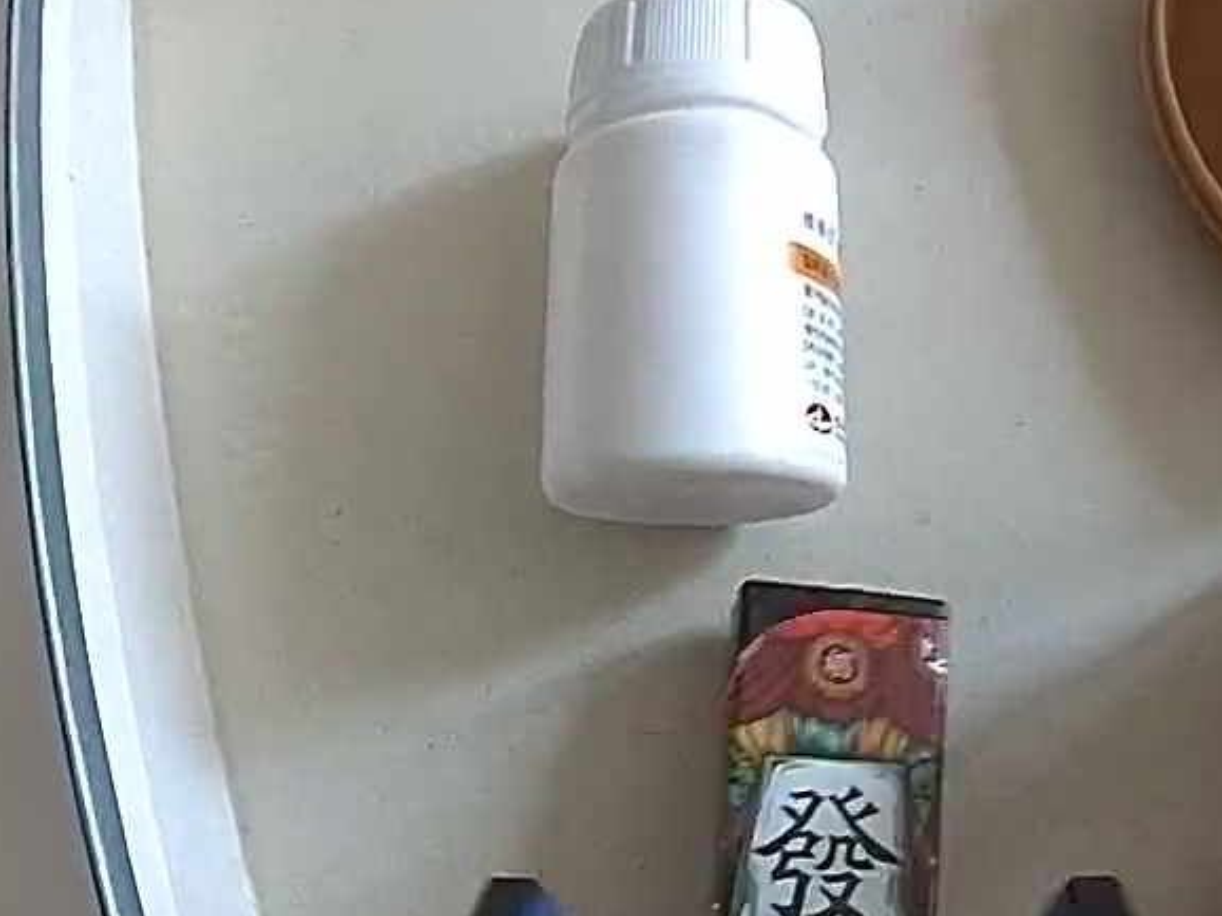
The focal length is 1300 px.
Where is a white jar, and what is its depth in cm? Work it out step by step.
Location: (695, 210)
Edges: (549, 253), (838, 253)
Size in the image = 838 - 549 = 289 px
True size: about 3.1 cm
Distance = focal length * true size / size in the image = 1300 * 3.1 / 289 = 13.9 cm
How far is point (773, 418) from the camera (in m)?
0.13
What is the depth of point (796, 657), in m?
0.14
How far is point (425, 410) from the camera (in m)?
0.16
